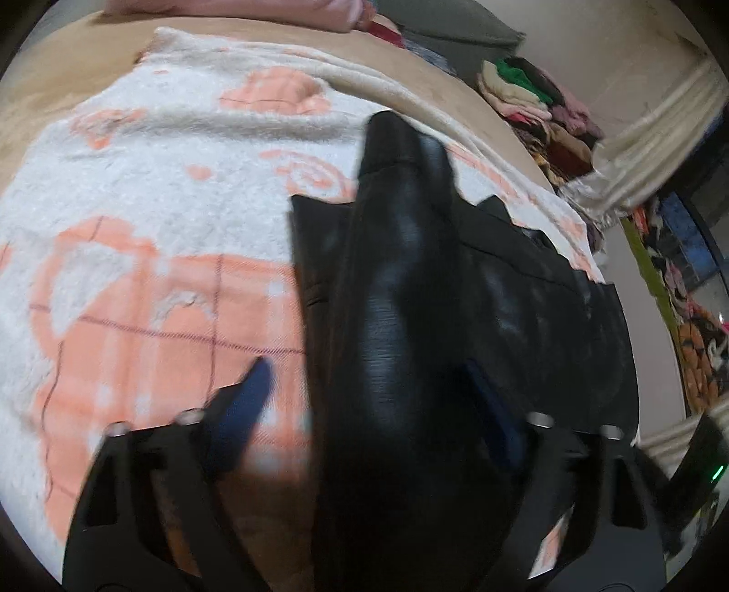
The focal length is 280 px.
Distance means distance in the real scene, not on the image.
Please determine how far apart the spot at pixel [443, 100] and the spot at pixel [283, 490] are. 33.3 inches
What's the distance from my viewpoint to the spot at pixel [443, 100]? 24.5 inches
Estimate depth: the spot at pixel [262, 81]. 8.3 inches
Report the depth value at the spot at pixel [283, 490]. 3.4 inches
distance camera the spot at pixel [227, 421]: 2.9 inches
